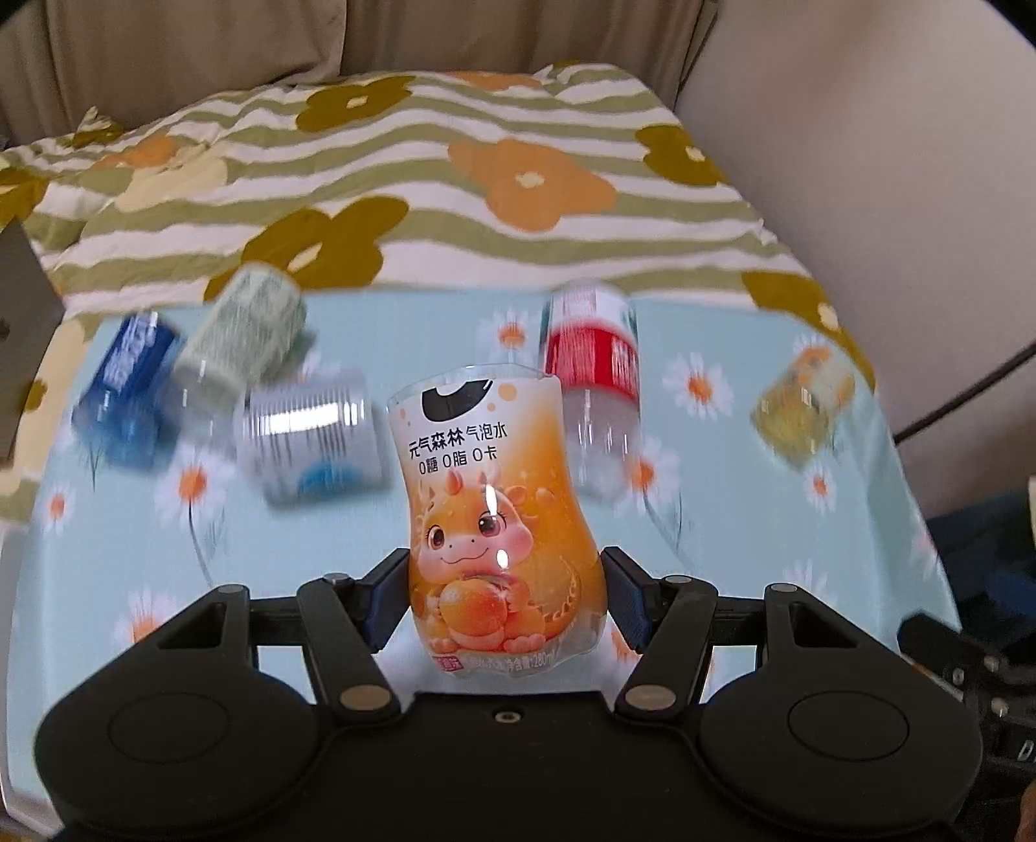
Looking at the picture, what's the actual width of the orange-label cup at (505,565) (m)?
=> About 0.047 m
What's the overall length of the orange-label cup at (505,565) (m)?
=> About 0.084 m
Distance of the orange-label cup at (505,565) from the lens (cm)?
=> About 11.9 cm
